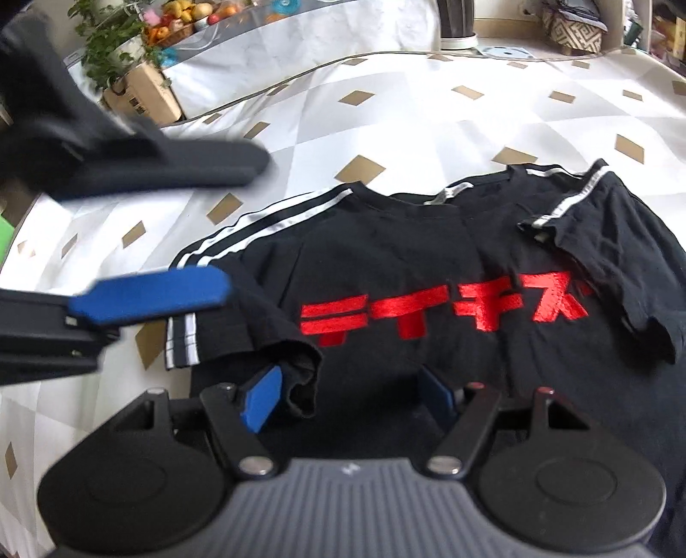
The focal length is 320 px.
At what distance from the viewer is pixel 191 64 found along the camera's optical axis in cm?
100.8

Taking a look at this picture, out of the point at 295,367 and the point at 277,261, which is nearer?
the point at 295,367

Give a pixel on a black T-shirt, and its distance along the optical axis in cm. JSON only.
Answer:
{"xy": [428, 266], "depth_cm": 18.9}

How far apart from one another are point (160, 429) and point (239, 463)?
0.083 feet

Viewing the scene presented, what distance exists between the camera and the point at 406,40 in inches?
40.56

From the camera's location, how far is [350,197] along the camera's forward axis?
0.879ft

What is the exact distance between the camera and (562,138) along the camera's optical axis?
29.2 cm

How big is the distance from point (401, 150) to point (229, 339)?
27.2cm

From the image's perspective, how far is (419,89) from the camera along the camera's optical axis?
399 millimetres

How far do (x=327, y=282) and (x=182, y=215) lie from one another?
0.972 ft

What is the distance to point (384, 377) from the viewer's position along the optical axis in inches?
6.43

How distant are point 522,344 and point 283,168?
0.328 m

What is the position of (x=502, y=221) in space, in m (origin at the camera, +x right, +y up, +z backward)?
(0.107, 0.053, -0.203)

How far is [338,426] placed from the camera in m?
0.156

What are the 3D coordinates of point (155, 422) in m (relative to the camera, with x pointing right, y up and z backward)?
(-0.050, -0.032, -0.066)

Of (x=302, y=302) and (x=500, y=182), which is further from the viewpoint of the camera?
(x=500, y=182)

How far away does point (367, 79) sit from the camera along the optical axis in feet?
1.444

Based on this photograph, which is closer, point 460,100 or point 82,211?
point 460,100

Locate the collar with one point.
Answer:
[433, 199]
